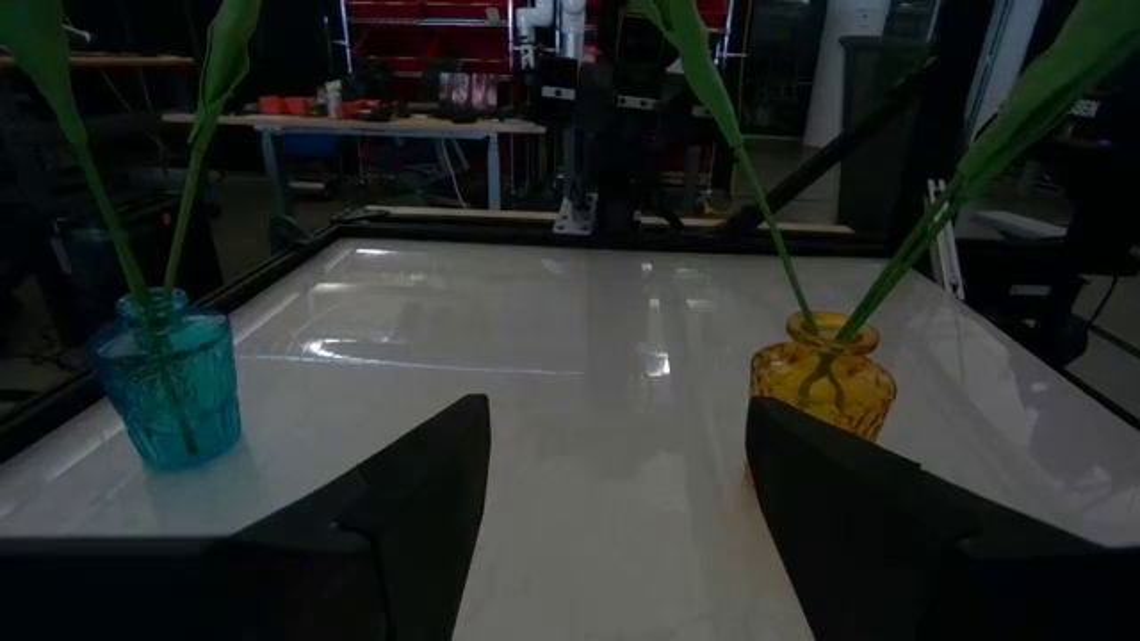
[request] Give the depth of the blue vase @ 161,355 relative to the camera. No need to be exact.
[reply] 31 centimeters
[request] Between the blue vase @ 161,355 and the stem @ 813,330, what's the distance? No need to be exact.
[reply] 35 centimeters
[request] From the image, estimate how long the blue vase @ 161,355 really is. No need to be exact.
[reply] 10 centimeters
[request] How far into the scene is the stem @ 813,330, counting from the camera? No need to be exact.
[reply] 30 centimeters
